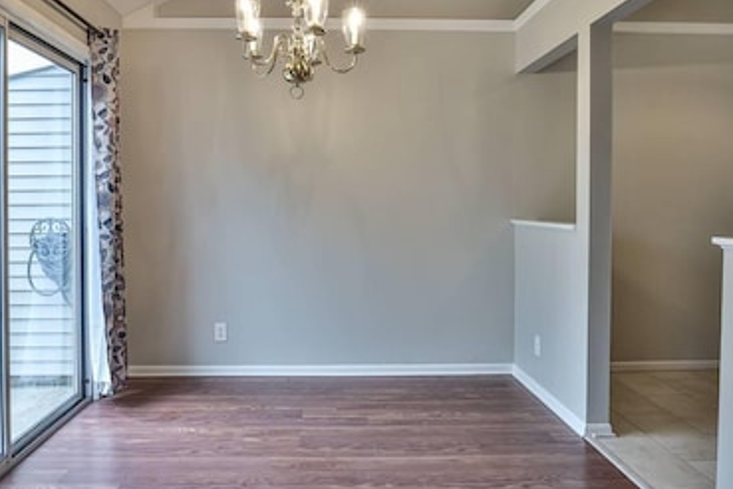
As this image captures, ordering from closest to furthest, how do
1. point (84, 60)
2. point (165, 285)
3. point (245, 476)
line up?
point (245, 476), point (84, 60), point (165, 285)

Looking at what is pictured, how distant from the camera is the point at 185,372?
412cm

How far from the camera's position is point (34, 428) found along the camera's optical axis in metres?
3.03

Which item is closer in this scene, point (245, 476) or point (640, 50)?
point (245, 476)

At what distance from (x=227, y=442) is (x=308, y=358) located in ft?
4.00

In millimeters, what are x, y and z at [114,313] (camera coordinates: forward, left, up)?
(3607, 1577, -425)

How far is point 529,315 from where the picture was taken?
13.2ft

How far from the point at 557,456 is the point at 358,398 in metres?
1.27

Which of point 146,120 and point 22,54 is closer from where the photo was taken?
point 22,54

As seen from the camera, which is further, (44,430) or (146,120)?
(146,120)

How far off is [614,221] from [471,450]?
2.23 m

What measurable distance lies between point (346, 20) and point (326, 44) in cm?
169

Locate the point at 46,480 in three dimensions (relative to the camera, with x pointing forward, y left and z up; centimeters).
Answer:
(260, 144, -105)

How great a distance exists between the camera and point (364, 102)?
4098 mm

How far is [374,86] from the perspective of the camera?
4102 mm

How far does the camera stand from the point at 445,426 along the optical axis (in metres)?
3.31

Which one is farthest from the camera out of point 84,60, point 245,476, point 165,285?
point 165,285

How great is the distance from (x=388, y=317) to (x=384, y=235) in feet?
1.91

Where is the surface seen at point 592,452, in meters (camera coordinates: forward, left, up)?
(3.00, -1.11, -1.02)

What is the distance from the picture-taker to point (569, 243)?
3.39m

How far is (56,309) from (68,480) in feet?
3.77

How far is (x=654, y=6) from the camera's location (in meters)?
4.24

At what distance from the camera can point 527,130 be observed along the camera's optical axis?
13.8 feet
